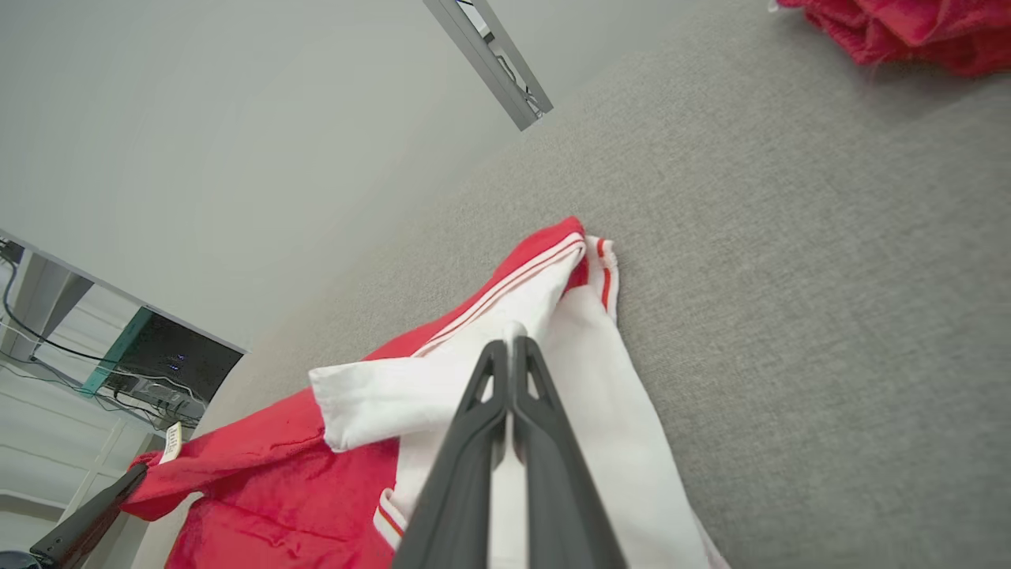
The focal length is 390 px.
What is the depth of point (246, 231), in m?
0.807
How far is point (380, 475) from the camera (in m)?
0.210
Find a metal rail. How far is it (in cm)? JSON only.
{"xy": [490, 58], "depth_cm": 59.5}
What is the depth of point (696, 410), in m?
0.137
